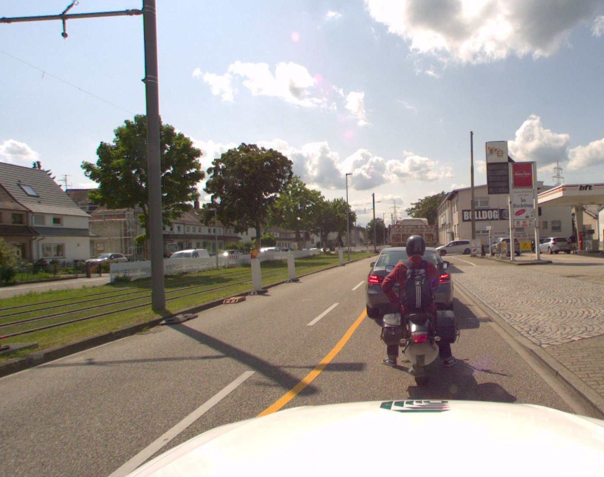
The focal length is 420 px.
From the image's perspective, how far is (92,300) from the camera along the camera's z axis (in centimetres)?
1657

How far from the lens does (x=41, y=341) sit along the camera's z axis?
869cm

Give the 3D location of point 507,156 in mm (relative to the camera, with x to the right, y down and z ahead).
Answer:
(12351, -4979, 23084)

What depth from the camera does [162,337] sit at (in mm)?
8591

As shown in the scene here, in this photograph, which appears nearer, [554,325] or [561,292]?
[554,325]

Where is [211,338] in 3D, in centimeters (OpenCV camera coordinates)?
(-148, 174, 801)

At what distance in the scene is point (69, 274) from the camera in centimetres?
4000

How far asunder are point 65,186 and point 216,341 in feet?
194

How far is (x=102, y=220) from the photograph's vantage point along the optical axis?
53.7 metres

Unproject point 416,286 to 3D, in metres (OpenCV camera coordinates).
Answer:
(1.29, 0.54, 4.51)

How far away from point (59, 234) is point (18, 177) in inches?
273

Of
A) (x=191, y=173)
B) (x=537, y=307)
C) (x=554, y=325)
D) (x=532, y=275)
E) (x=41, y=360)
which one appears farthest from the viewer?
(x=191, y=173)

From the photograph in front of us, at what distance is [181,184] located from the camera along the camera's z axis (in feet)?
96.5

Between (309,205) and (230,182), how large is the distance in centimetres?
2459

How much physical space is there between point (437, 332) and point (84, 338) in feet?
22.0

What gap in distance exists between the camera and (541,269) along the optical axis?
55.2 feet

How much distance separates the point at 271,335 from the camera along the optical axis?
756cm

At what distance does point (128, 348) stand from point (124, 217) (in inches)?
1989

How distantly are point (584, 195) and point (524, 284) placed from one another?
1770 cm

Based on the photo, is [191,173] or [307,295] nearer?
[307,295]

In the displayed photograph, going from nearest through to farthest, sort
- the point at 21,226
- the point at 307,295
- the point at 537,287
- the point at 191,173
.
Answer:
1. the point at 537,287
2. the point at 307,295
3. the point at 191,173
4. the point at 21,226

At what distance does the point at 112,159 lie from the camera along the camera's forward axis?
2724cm

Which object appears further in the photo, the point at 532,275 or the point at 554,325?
the point at 532,275
